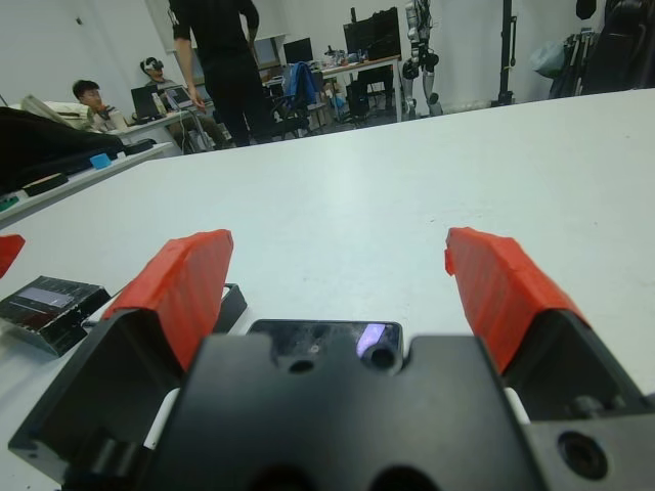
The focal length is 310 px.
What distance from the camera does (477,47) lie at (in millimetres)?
2703

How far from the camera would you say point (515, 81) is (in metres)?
2.708

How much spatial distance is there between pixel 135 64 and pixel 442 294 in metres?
3.917

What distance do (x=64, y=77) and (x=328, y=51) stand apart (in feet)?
7.678

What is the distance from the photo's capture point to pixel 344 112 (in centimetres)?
339.2

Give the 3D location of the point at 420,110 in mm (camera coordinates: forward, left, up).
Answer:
(3029, -820, 1531)

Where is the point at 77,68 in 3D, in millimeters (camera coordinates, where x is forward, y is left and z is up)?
(2490, 2185, 1656)

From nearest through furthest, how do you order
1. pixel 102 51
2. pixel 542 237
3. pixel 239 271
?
1. pixel 542 237
2. pixel 239 271
3. pixel 102 51

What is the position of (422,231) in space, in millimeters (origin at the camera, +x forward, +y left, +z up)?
(258, -72, 28)

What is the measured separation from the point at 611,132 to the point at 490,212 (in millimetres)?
257

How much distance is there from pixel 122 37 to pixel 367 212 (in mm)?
3841

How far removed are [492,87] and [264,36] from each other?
7.721 ft

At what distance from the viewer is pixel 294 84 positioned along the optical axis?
2353 millimetres

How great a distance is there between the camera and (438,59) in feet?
8.595

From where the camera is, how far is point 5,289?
13.44 inches

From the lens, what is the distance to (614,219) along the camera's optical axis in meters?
0.215

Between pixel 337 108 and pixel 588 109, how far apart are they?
3263 mm

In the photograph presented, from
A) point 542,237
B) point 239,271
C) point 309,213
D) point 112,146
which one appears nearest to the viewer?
point 542,237

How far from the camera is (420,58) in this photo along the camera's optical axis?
266.1 centimetres

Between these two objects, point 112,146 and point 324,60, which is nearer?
point 112,146

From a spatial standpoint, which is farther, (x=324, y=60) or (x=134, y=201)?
(x=324, y=60)

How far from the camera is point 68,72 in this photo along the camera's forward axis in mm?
2432

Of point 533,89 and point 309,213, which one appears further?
point 533,89
